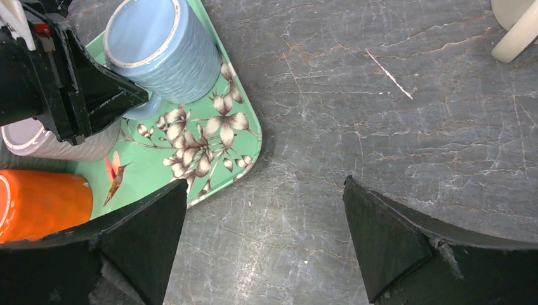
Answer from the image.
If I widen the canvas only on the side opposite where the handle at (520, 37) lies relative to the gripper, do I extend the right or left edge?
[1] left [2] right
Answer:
[1]
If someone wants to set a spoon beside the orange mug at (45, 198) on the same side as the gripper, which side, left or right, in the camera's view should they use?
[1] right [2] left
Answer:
[1]
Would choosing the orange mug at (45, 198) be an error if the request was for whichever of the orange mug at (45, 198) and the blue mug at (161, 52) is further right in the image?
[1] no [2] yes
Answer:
[2]
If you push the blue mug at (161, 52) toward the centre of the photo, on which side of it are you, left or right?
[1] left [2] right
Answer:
[1]
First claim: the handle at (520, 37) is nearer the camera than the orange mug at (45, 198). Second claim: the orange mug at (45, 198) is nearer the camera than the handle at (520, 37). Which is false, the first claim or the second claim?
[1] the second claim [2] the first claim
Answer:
[1]
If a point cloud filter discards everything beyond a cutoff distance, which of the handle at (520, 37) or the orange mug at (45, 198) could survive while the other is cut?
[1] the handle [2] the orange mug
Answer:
[1]
